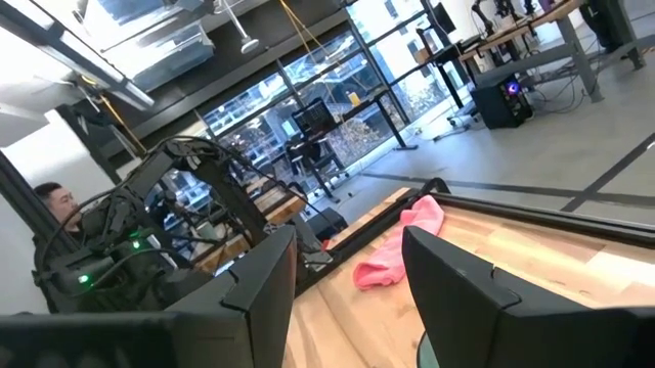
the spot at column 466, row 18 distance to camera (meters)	3.73
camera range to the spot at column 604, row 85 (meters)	3.02
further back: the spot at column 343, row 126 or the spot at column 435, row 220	spot at column 343, row 126
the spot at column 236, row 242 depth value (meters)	1.77
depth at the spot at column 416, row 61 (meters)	4.70
